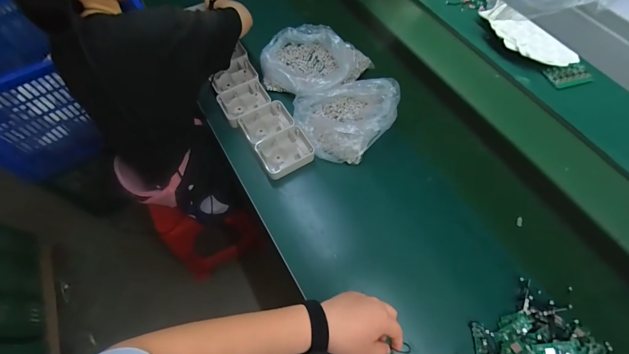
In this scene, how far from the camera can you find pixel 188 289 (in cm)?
140.1

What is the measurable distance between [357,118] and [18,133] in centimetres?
102.1

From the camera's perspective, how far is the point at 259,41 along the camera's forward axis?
0.993 meters

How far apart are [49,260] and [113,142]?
0.829 meters

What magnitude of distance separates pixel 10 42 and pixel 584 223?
2.005 m

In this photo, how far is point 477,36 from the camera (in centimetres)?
97.3

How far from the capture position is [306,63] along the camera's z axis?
2.929ft

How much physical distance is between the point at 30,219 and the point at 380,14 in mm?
1534

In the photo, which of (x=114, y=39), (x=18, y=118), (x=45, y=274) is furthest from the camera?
(x=45, y=274)

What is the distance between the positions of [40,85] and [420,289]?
114.0 centimetres

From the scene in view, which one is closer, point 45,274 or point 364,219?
point 364,219

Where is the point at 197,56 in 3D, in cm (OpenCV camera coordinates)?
(-26.8, -27.7, 69.0)

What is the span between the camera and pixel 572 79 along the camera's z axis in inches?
33.55

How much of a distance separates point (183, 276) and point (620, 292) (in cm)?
147.2

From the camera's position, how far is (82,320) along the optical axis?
1.187m

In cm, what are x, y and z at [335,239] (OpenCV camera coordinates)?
(5.0, 14.9, 72.0)

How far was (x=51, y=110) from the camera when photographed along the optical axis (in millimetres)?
912

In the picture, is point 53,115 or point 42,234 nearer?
point 53,115

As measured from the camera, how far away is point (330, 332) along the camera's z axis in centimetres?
36.8

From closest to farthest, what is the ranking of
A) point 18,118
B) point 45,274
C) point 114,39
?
point 114,39, point 18,118, point 45,274

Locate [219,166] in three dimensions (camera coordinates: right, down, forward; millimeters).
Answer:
(-281, -30, 891)

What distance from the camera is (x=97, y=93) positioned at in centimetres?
61.4

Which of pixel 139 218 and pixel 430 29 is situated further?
pixel 139 218
